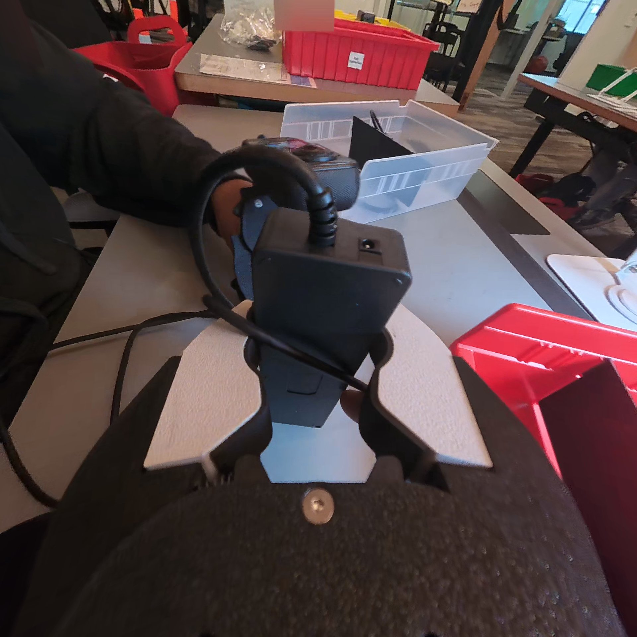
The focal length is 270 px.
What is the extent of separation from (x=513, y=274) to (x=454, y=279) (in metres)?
0.10

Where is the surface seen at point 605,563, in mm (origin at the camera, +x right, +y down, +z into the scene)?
(188, 160, 175)

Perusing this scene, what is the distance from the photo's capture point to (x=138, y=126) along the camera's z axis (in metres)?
0.29

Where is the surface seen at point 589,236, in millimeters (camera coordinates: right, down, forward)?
(1983, -599, 1958)

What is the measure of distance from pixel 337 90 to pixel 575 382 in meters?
0.82

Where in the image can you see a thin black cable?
[291,351]

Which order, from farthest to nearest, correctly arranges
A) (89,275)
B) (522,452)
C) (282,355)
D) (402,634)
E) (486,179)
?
(486,179), (89,275), (282,355), (522,452), (402,634)

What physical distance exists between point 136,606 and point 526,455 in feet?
0.26

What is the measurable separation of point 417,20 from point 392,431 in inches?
272.89

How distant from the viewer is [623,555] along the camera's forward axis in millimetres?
167

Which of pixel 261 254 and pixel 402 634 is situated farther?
pixel 261 254

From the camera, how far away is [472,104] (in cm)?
410.9

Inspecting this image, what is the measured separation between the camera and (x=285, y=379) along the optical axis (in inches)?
4.79

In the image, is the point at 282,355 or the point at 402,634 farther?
the point at 282,355

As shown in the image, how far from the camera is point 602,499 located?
0.19m

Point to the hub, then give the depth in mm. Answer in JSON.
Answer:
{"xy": [327, 293], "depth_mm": 80}

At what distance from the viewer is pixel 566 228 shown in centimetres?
49.6

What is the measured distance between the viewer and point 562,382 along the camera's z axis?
9.09 inches

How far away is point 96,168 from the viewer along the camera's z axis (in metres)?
0.31
